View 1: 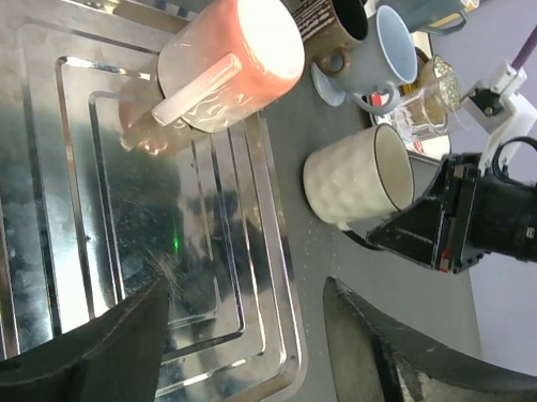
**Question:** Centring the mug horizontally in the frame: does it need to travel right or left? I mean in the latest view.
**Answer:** Left

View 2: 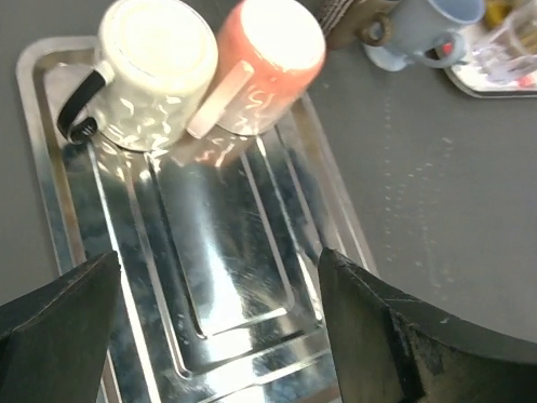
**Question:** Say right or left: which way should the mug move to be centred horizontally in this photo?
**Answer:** Right

